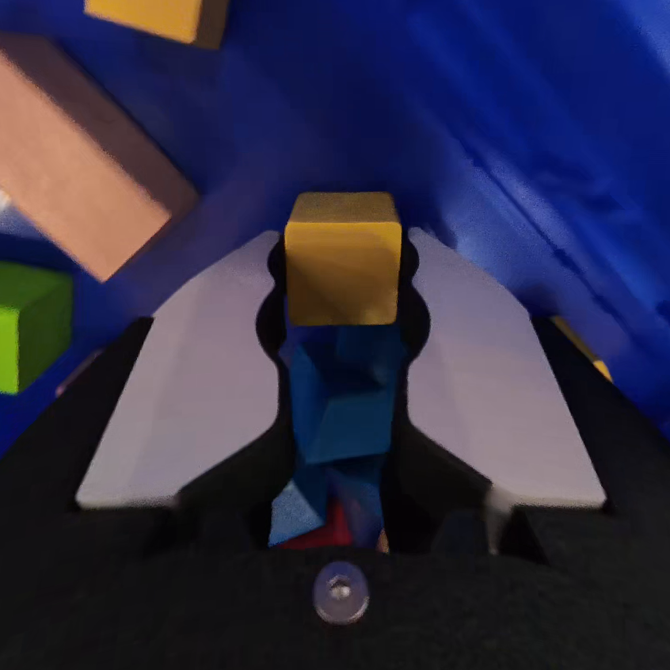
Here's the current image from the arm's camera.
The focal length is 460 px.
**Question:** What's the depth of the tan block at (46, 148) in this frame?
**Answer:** I'd say 11 centimetres.

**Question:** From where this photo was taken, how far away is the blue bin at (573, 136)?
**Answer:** Depth: 7 centimetres.

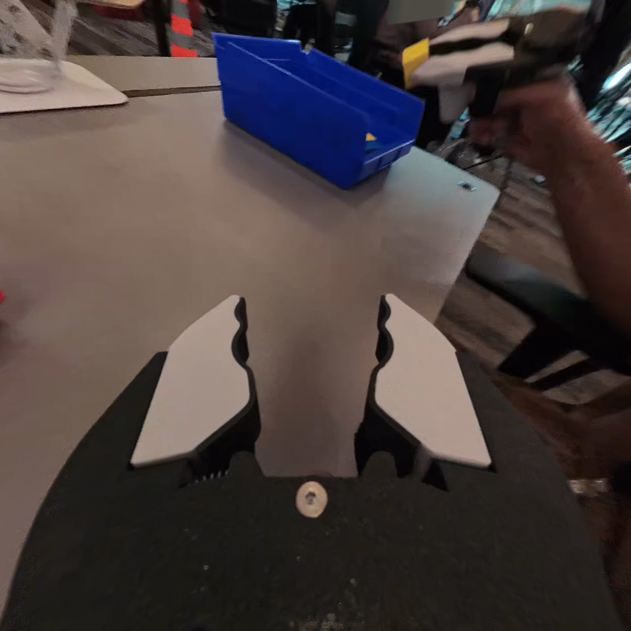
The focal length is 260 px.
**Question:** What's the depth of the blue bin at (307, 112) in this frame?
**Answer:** I'd say 37 centimetres.

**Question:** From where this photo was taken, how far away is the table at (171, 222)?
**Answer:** Depth: 28 centimetres.

